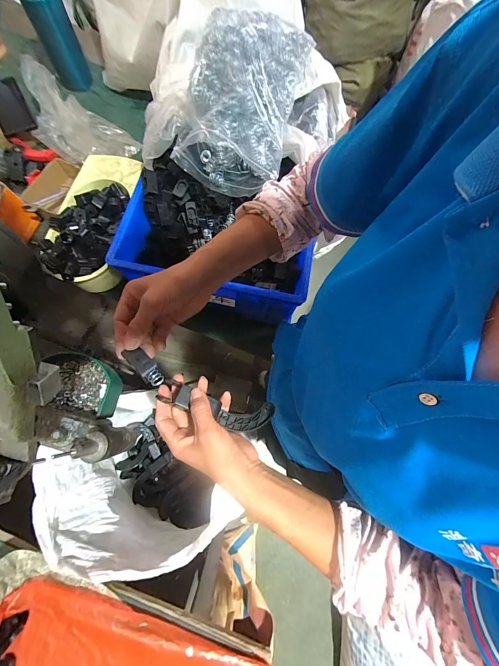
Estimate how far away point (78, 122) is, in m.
0.525
